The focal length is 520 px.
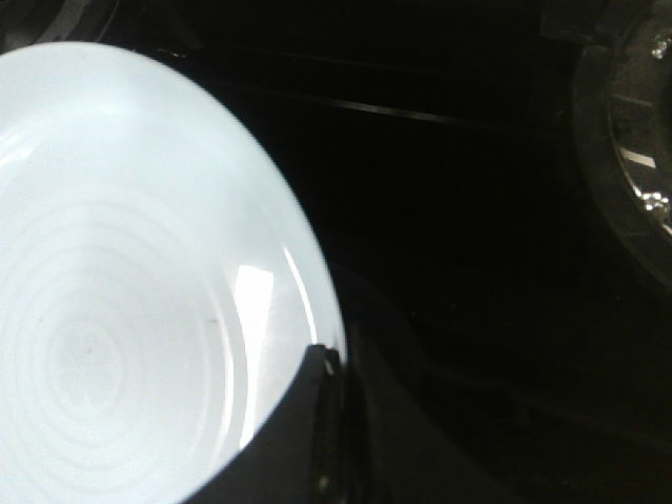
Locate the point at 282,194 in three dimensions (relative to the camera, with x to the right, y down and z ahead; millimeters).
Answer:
(-14, -15, 135)

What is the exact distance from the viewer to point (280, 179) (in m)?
0.135

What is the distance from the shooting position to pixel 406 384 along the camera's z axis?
20.1cm

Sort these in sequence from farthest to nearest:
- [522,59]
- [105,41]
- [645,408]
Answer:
[105,41] → [522,59] → [645,408]

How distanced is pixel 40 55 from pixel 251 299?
0.088 metres

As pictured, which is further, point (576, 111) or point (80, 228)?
point (576, 111)

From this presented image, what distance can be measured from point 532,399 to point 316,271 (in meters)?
0.107

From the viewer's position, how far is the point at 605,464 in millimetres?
178

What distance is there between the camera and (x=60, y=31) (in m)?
0.296

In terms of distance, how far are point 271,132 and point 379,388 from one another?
0.180 meters

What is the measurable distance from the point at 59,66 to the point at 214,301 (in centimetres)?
7.7

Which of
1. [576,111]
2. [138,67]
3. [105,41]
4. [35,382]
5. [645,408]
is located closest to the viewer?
[138,67]

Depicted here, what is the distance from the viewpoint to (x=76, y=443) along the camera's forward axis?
152 mm

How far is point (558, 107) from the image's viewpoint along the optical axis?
216 mm

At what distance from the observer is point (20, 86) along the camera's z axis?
0.148 m

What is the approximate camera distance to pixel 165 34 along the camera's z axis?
286mm

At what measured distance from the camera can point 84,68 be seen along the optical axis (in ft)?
0.461

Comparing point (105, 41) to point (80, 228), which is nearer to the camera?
point (80, 228)

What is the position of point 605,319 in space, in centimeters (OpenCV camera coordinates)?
(9.8, 2.4, 19.1)

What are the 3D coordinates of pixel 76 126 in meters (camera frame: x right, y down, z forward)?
(-0.075, -0.036, 0.150)

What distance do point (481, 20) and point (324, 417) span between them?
21.6cm

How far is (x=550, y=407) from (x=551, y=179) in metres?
0.088
